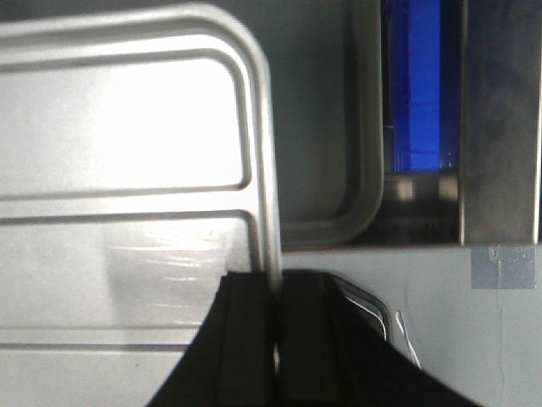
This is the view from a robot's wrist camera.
[request] Which would the camera see as farther away: pixel 368,379 or pixel 493,297?
[reply] Pixel 493,297.
[request] Depth reading at pixel 18,106, in centimetres?
[reply] 13.2 cm.
[request] In this picture, how far from the camera is pixel 176,209, in centimetres?
[reply] 13.1 cm.
